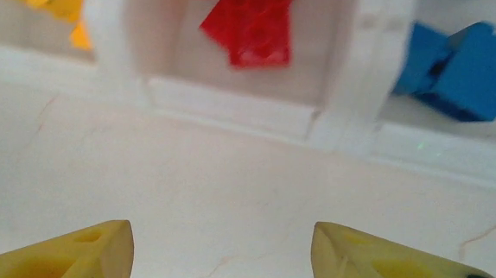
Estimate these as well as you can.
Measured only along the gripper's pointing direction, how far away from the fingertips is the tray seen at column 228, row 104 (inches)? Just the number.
3.7

